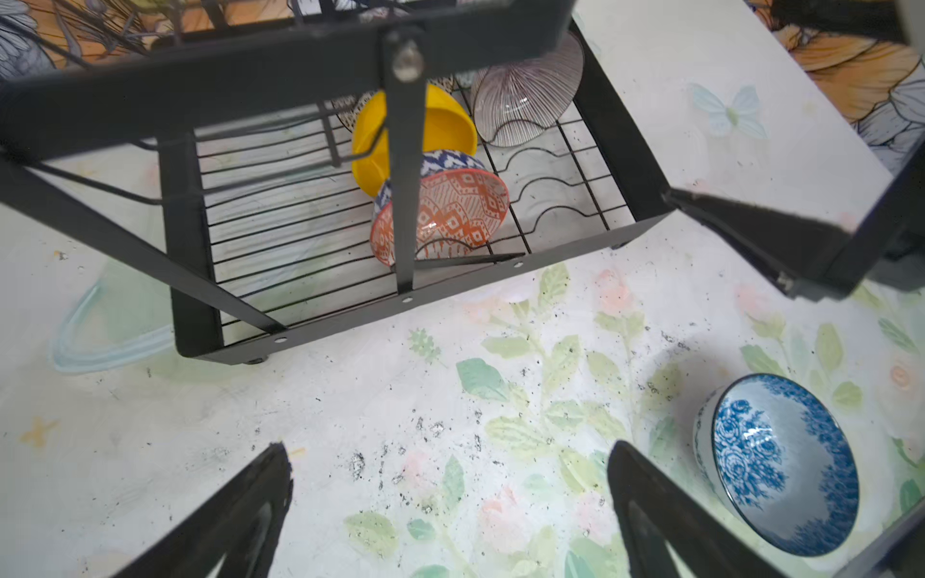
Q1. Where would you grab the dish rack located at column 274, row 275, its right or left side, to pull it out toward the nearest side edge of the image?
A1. left

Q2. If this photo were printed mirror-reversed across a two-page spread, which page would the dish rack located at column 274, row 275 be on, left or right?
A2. right

